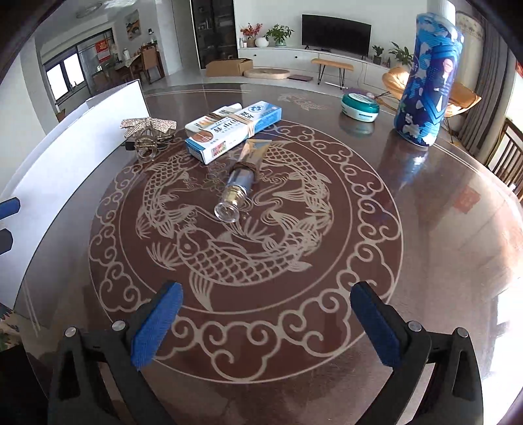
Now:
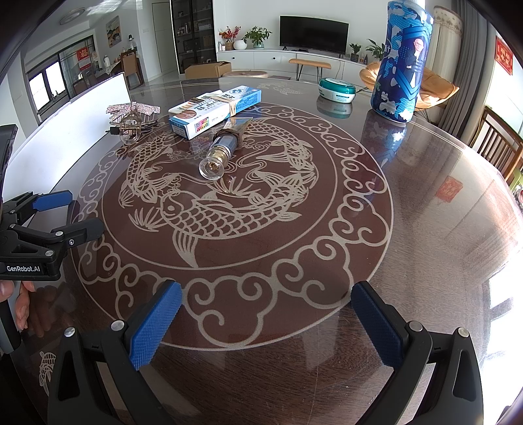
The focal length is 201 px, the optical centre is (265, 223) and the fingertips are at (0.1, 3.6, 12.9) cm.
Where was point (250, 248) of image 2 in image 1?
[261, 297]
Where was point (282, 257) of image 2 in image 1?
[289, 308]
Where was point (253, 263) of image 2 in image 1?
[262, 312]
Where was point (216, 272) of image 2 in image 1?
[229, 317]
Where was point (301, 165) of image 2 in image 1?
[317, 206]
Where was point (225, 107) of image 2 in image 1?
[243, 129]
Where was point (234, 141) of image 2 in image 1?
[250, 177]
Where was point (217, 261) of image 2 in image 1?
[230, 307]
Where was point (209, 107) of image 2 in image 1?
[226, 128]
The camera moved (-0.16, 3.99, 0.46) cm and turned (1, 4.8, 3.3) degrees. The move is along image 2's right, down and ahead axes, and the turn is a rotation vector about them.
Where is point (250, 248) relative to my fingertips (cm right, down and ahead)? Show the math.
In image 1: (261, 297)
Lens distortion: small
With the camera's turn undone = (261, 297) rotated by (-1, -4.8, -3.3) degrees = (248, 302)
Parallax in y = 302 - 248 = 54 px
Pixels from centre = 302 - 223 = 79 px
Depth = (focal length × move down - pixels from centre × move ahead) / parallax = (201 × 3.99 - 79 × 0.46) / 54 = (801.99 - 36.34) / 54 = 765.65 / 54 = 14.2 cm
Right of the camera = (x - centre x) × depth / focal length = (250 - 265) × 14.2 / 201 = -1.1 cm
Down from the camera = (y - centre y) × depth / focal length = (248 - 223) × 14.2 / 201 = 1.8 cm
Offset = (right, down, depth) - fingertips = (-1.1, 1.8, 14.2) - (0.1, 3.6, 12.9) = (-1.2, -1.8, 1.3) cm
If I closed now, would that point be between the fingertips? no
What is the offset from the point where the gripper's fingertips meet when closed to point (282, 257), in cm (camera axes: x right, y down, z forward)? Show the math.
In image 1: (289, 308)
Lens distortion: too large to triangulate
Depth ≈ 12.8 cm
Right of the camera = (x - centre x) × depth / focal length = (282 - 265) × 12.8 / 201 = 1.1 cm
Down from the camera = (y - centre y) × depth / focal length = (257 - 223) × 12.8 / 201 = 2.2 cm
Offset = (right, down, depth) - fingertips = (1.1, 2.2, 12.8) - (0.1, 3.6, 12.9) = (1.0, -1.4, -0.1) cm
If I closed now, would that point be between the fingertips? maybe
